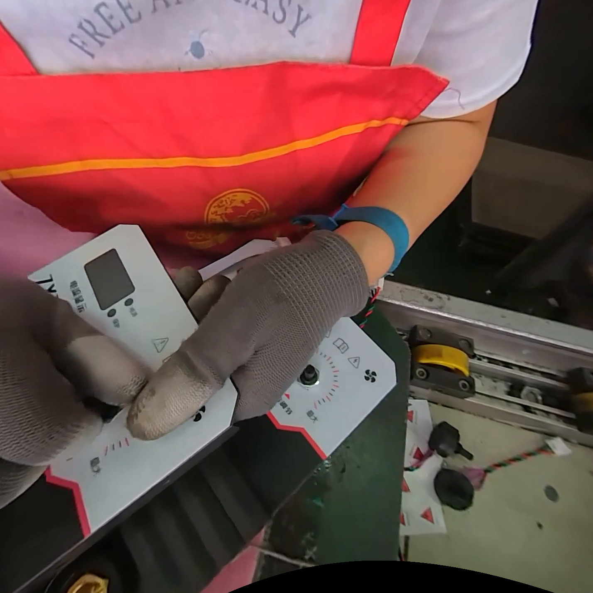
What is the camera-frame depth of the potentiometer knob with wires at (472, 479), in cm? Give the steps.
Edge pixels: (434, 489), (571, 452)
Physical size parallel to the image plane ≈ 12.4 cm
Size in the image = √((571 - 434)² + (489 - 452)²) = 142 px
Focal length ≈ 280 px
Depth = focal length · physical size / size in the image = 280 · 12.4 / 142 = 24.5 cm
